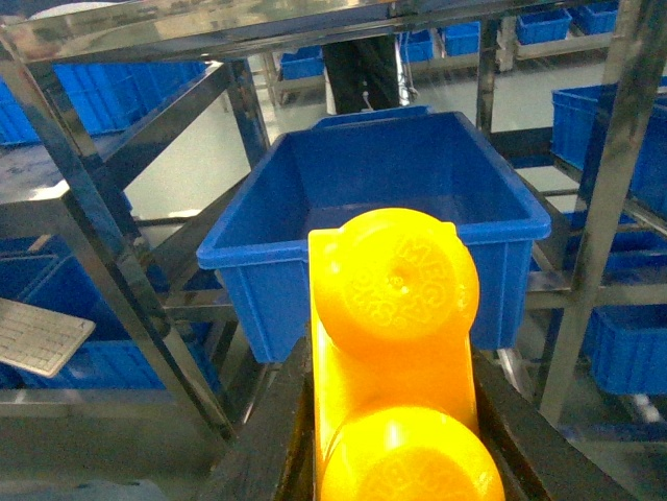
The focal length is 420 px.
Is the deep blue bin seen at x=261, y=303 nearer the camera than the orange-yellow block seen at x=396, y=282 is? Nope
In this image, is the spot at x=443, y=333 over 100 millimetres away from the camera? Nope
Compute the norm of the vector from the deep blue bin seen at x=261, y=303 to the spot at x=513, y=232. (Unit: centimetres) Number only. 27.0
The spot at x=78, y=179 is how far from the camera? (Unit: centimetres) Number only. 54.7
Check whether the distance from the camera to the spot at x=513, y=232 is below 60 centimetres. Yep
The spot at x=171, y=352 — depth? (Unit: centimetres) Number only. 74.6
